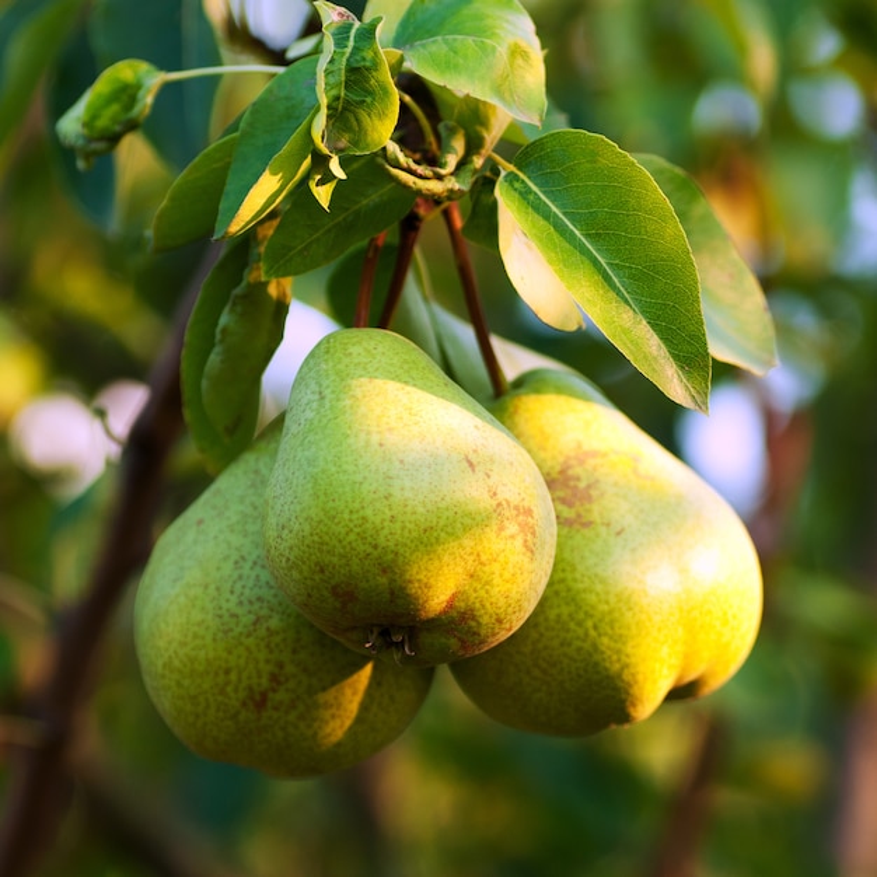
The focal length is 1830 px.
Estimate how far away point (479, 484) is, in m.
0.392
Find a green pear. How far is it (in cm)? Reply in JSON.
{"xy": [617, 575], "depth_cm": 43.4}
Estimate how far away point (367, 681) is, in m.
0.438
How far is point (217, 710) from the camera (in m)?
0.433
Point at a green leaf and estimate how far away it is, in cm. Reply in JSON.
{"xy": [612, 254], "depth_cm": 40.9}
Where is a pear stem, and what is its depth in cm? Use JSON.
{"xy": [474, 299], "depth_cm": 46.4}
